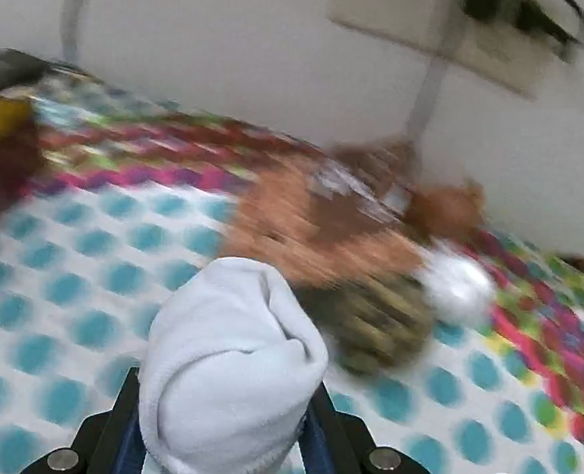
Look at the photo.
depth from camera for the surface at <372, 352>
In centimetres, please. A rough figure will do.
18 centimetres
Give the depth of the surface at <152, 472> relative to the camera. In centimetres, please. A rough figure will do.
15 centimetres
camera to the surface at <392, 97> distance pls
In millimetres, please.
332 millimetres
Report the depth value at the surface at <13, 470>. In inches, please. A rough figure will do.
5 inches
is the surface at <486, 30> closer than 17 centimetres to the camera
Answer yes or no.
no
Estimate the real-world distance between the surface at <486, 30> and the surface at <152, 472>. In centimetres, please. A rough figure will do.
35 centimetres
